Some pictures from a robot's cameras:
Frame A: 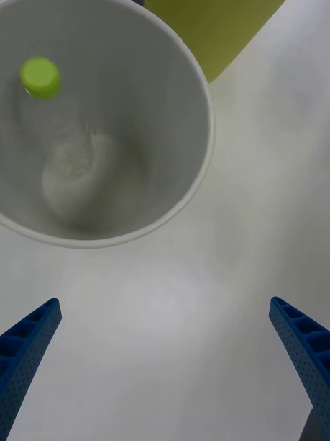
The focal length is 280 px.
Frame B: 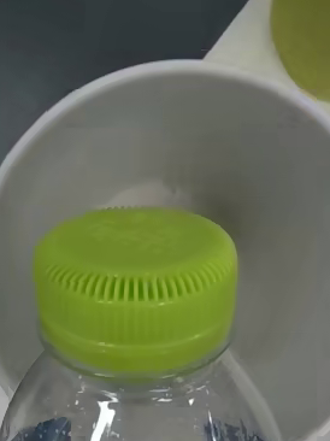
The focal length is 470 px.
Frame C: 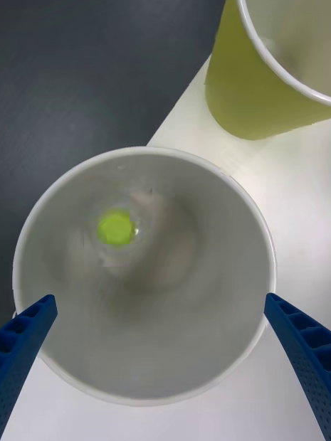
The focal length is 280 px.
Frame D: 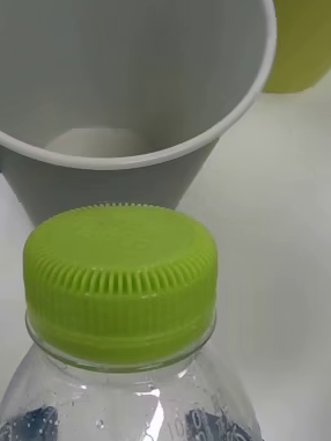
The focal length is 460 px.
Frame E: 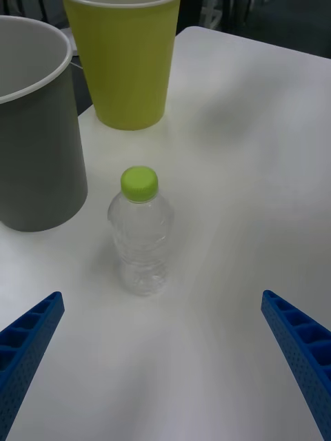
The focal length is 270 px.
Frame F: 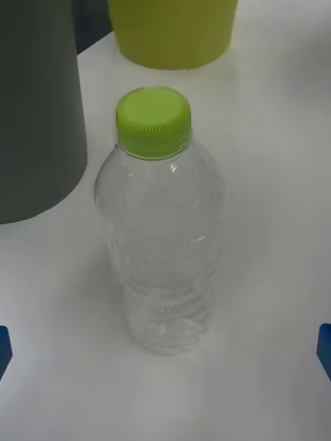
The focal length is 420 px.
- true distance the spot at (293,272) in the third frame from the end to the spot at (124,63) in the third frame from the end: 26 cm
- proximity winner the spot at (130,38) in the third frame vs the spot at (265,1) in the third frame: the spot at (265,1) in the third frame
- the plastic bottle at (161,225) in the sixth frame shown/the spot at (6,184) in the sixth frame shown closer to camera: the plastic bottle at (161,225) in the sixth frame shown
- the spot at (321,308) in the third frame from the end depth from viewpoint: 47 cm
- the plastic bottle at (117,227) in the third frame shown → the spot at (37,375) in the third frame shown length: 28 cm
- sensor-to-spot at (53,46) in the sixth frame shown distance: 30 cm
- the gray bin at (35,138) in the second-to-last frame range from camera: 30 cm
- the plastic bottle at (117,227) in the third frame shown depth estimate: 43 cm
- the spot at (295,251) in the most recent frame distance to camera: 37 cm
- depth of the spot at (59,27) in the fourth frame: 39 cm
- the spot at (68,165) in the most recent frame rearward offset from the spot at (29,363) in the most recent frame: 8 cm
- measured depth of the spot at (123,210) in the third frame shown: 43 cm
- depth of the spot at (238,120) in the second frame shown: 28 cm
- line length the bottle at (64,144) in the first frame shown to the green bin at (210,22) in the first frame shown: 26 cm
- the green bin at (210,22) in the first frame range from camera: 34 cm
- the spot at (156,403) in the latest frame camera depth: 30 cm
